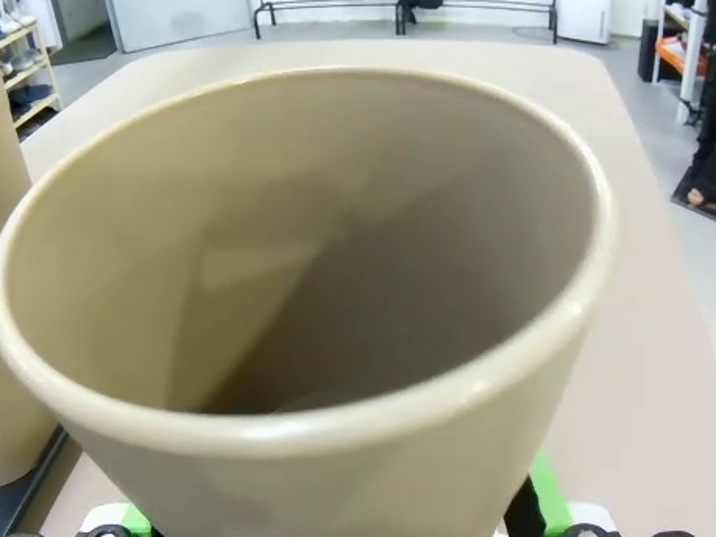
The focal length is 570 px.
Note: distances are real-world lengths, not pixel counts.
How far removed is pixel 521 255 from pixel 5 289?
0.268 ft

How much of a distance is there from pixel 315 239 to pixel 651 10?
13.775 ft

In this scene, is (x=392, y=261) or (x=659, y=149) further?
(x=659, y=149)

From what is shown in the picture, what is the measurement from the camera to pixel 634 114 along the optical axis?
239.0 centimetres

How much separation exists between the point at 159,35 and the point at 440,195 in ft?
14.262

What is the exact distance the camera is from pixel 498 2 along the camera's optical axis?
3474 millimetres

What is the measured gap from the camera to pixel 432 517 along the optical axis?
6.9 cm

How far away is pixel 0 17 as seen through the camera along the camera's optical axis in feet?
8.646

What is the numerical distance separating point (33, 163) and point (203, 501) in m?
0.513

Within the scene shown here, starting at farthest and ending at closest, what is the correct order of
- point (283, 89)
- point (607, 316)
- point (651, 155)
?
1. point (651, 155)
2. point (607, 316)
3. point (283, 89)

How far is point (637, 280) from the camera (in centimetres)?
28.1

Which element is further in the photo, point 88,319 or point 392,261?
point 392,261

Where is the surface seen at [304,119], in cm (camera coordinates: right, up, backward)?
(-1.0, 2.9, -10.8)

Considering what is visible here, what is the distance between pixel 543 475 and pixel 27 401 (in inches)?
8.04

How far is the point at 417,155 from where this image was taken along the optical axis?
106mm

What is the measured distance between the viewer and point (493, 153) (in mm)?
96

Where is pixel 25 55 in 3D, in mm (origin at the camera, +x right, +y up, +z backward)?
(-1932, 1275, -2762)

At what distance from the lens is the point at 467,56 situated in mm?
566

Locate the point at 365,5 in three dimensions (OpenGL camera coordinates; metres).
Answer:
(0.065, 1.804, -3.604)

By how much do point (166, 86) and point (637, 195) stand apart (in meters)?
0.480

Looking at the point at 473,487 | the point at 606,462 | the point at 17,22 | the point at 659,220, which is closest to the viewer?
the point at 473,487

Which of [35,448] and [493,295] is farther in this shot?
[35,448]

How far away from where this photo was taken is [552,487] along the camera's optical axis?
10.8 cm
